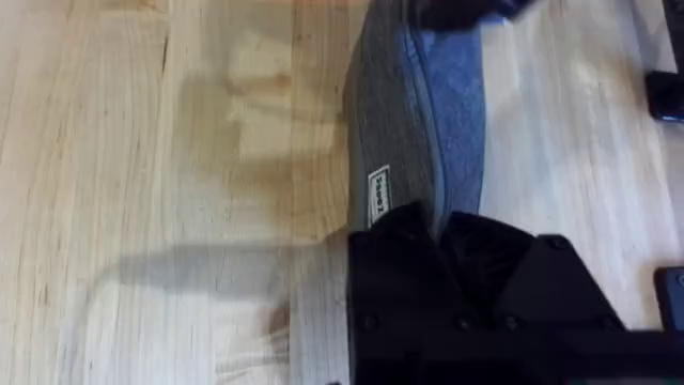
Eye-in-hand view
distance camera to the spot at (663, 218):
13.1 inches
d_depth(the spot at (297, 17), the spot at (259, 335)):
2.7 inches
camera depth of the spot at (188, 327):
9.6 inches
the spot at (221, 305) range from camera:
9.9 inches
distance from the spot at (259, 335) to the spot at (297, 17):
9.7 inches
